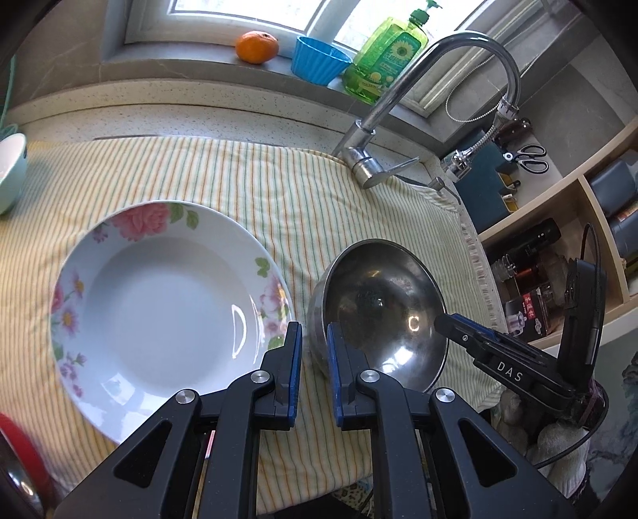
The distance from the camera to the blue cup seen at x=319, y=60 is 30 centimetres.
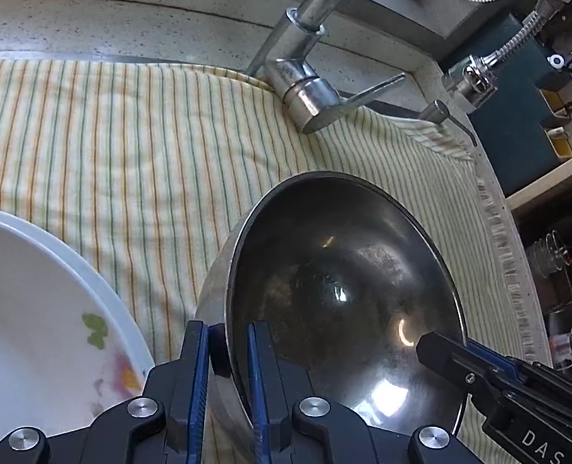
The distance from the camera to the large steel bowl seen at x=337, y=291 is 19 centimetres.
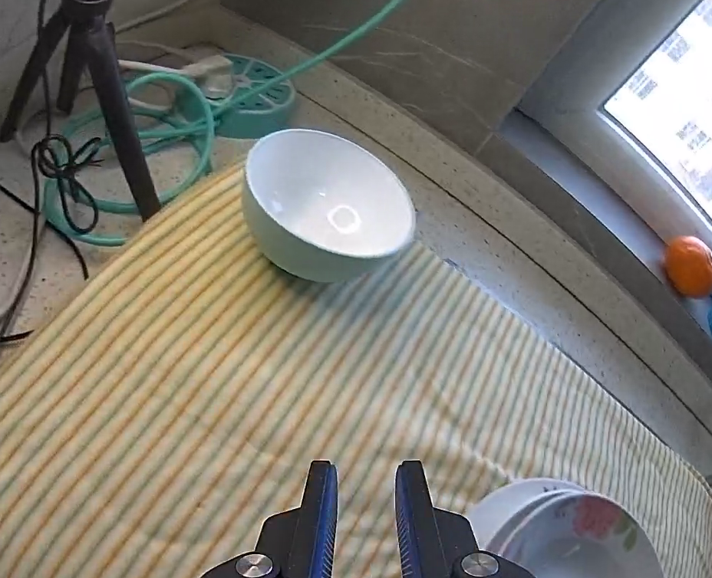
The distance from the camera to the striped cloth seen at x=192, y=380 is 24 centimetres.
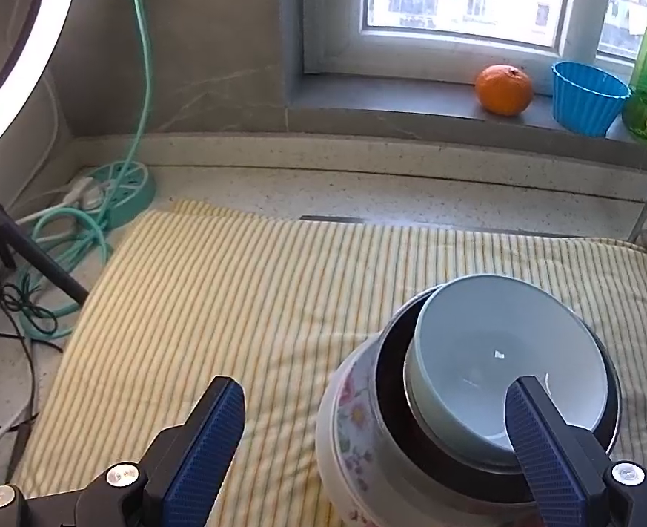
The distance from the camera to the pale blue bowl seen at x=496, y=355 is 24 centimetres.
